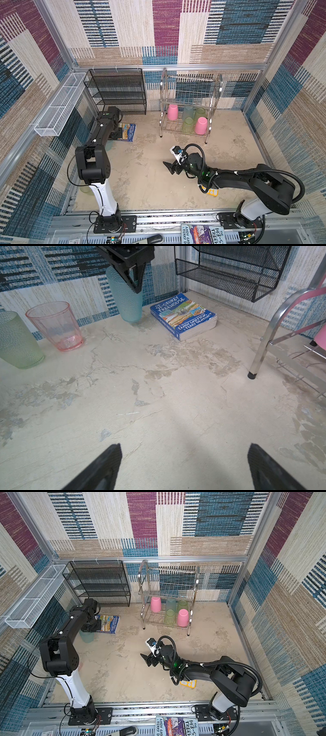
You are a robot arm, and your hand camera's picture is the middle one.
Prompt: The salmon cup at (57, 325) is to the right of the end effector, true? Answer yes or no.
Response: no

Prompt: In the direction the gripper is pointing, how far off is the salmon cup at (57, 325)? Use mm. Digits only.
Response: 274

